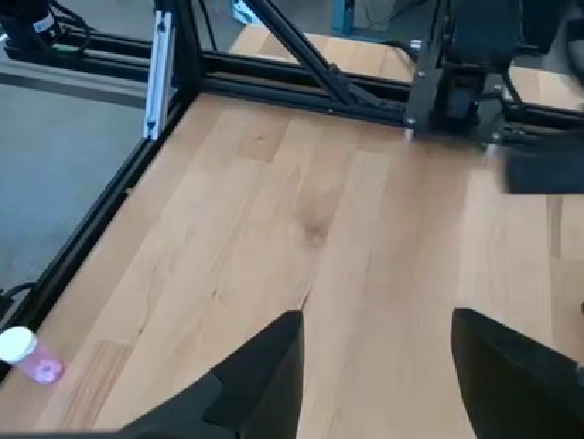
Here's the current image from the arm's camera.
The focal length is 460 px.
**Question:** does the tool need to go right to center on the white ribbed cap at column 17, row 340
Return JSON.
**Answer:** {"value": false}

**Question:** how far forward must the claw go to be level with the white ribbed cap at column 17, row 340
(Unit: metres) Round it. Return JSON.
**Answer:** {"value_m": 0.21}

